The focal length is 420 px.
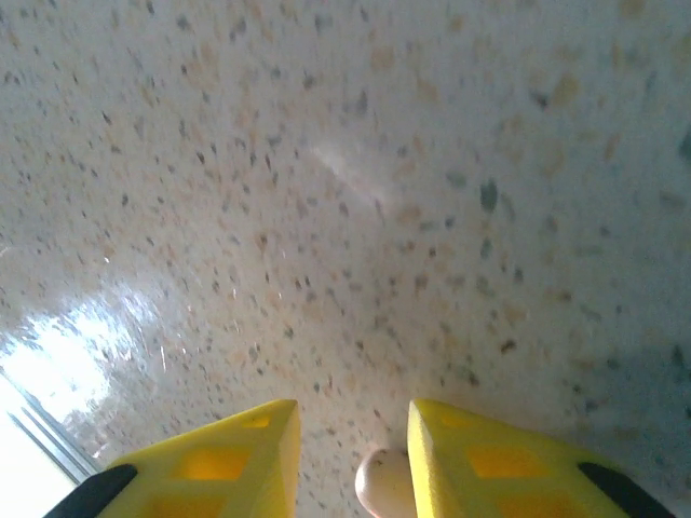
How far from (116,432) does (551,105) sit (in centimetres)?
22.1

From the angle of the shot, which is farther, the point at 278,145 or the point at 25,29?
the point at 25,29

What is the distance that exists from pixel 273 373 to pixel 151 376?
6.4cm

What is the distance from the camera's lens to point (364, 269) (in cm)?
8.7

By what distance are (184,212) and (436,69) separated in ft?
0.23

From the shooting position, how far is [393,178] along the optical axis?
0.08 m

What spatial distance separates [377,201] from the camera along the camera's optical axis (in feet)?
0.26

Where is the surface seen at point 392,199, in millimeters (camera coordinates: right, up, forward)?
(8, 12, 78)

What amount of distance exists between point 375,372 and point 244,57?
72mm

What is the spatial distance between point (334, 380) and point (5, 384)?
0.25 m

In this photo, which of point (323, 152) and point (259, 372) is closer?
point (323, 152)

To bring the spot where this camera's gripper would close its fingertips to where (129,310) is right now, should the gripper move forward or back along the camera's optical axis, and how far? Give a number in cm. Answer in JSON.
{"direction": "forward", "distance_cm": 4.9}

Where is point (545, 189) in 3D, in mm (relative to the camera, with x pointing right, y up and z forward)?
(30, 11, 65)

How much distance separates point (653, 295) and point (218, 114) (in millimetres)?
85

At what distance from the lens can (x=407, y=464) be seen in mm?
103

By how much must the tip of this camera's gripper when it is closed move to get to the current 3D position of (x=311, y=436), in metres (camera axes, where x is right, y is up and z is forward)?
(-0.012, -0.016, 0.030)

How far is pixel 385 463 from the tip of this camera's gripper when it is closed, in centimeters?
2.0

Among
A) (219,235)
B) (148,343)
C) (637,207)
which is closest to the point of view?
(637,207)

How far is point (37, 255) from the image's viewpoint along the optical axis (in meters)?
0.16

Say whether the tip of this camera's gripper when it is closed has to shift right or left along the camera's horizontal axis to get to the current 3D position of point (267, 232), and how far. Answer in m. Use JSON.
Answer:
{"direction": "left", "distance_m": 0.019}

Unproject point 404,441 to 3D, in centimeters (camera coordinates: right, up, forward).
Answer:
(1.4, -4.5, 10.5)

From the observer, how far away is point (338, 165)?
0.08 m

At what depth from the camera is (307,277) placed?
0.10m

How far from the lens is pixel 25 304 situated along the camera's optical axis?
183 millimetres

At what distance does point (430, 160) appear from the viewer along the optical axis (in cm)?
7.1

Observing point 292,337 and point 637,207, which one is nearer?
point 637,207

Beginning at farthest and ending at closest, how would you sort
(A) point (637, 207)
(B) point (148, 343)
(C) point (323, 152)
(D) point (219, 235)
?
(B) point (148, 343) → (D) point (219, 235) → (C) point (323, 152) → (A) point (637, 207)
